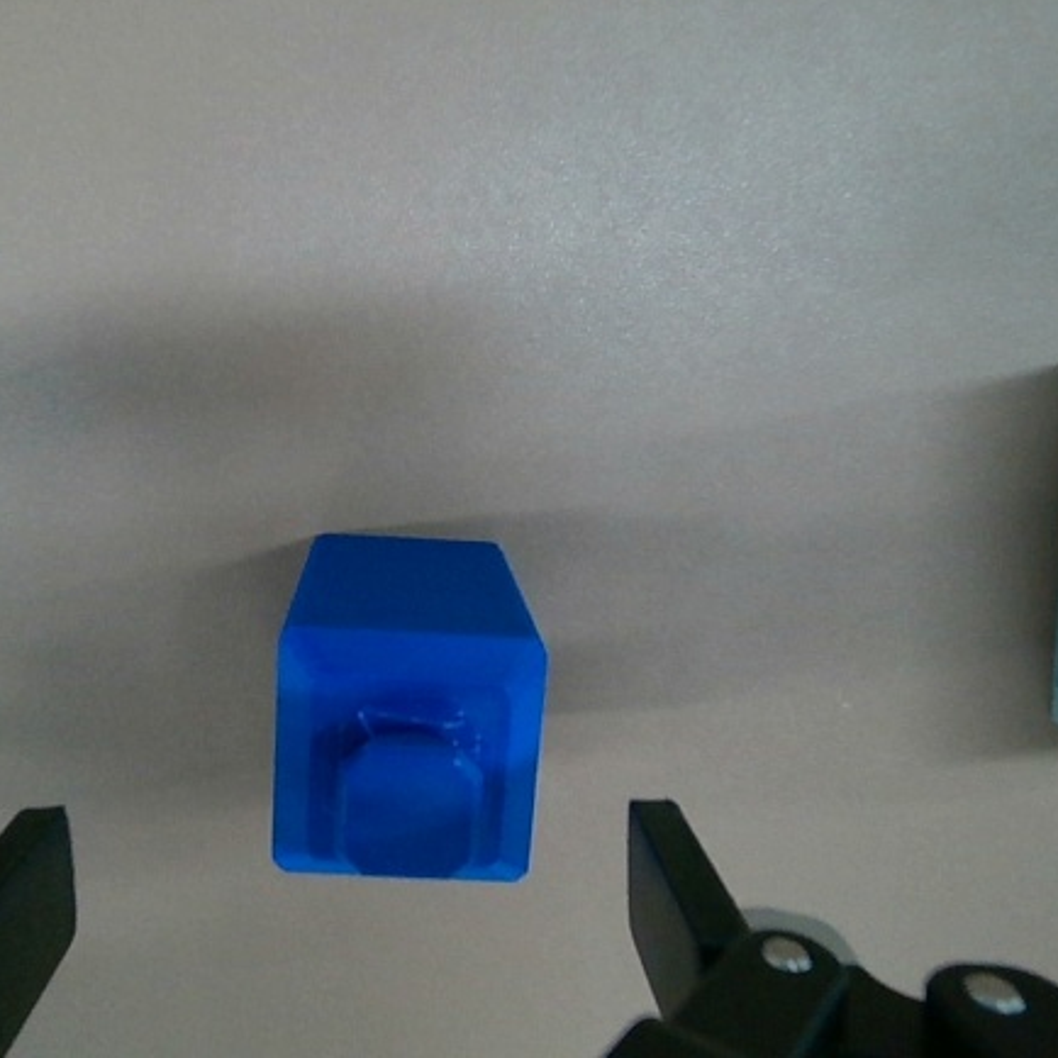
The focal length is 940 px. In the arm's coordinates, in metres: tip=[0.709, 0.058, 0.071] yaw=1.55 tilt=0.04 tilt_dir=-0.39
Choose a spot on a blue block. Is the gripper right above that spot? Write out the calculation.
Blue block: pixel (410, 649)
Going straight down, the gripper lands at: (359, 797)
Offset right in the picture ≈ 0.008 m
Offset up in the picture ≈ 0.024 m
Picture right, in the arm's axes = (cos(yaw), sin(yaw)) = (cos(1.55), sin(1.55)) = (0.021, 1.000)
Picture up, in the arm's axes = (-sin(yaw), cos(yaw)) = (-1.000, 0.021)
Move = offset right × picture right + offset up × picture up = 0.008 × (0.021, 1.000) + 0.024 × (-1.000, 0.021) = (-0.024, 0.009) m
Goal = tip + move = (0.709, 0.058) + (-0.024, 0.009) = (0.685, 0.067) m
Length of the move = √((-0.024)² + 0.009²) = 0.026 m
Lined up (within 0.02 m)? 0.026 ≥ 0.02, so no
